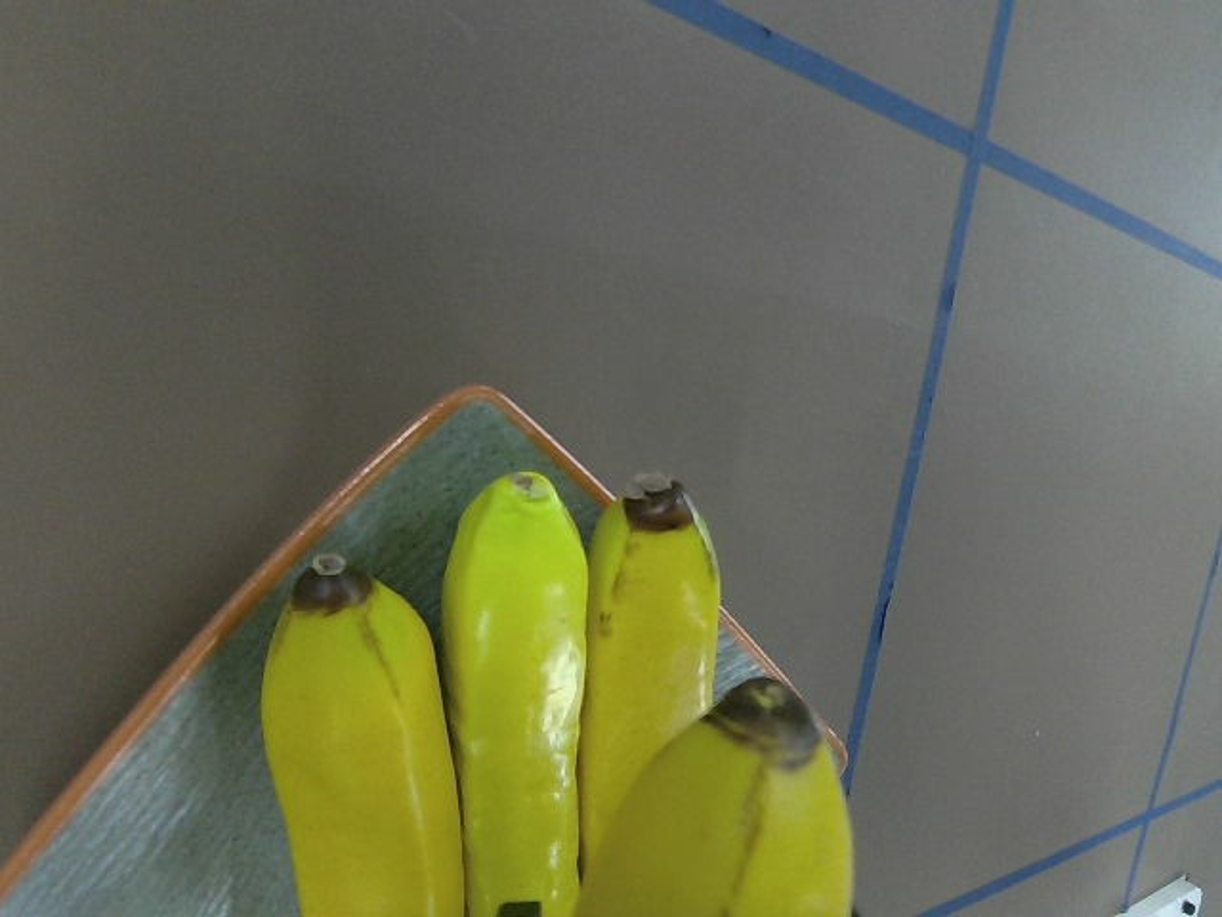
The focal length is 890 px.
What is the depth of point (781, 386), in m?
0.35
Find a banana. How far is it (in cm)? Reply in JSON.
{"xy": [354, 717], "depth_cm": 17.8}
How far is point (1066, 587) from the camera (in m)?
0.52
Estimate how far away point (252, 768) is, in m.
0.21
